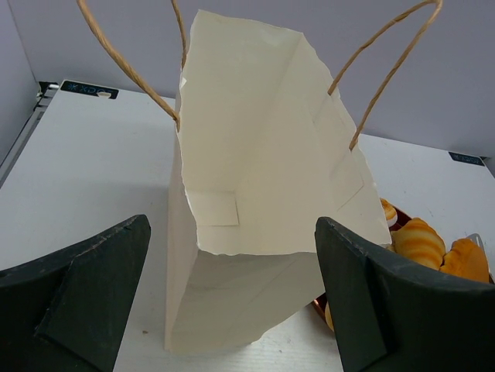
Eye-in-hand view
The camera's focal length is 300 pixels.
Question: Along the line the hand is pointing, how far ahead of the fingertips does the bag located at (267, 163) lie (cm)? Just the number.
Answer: 21.5

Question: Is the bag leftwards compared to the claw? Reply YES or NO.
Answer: NO

